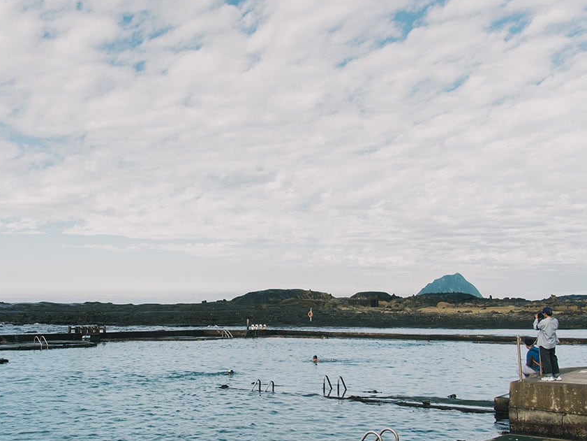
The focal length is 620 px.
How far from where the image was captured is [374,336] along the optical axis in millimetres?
69775

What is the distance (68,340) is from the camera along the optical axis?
57401 mm

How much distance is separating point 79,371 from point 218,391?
11.3 metres

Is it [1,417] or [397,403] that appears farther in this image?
[397,403]

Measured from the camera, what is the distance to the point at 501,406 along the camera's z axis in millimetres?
21722

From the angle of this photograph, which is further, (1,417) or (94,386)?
(94,386)

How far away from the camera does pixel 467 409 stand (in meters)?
23.4

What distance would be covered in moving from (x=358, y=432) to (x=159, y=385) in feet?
45.1

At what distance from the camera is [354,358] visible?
4781 cm

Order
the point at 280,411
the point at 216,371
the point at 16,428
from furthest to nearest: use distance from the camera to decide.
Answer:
1. the point at 216,371
2. the point at 280,411
3. the point at 16,428

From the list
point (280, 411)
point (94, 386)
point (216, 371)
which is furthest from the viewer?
point (216, 371)

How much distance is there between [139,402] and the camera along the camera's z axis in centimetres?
2359

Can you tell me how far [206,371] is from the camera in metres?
36.4

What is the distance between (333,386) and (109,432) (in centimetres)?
1507

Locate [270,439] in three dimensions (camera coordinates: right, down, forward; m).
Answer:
(-0.66, 6.09, 17.03)

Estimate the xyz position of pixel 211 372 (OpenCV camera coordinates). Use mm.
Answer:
(-4844, 9010, 36052)

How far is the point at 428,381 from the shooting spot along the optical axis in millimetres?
33647

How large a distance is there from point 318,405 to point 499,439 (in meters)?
9.39

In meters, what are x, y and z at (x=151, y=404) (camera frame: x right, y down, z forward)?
(-5.48, 7.12, 23.10)

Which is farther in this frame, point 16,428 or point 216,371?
point 216,371

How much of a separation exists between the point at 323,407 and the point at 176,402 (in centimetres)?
572

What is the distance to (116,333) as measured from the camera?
6506 cm

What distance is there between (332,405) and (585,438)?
9404mm
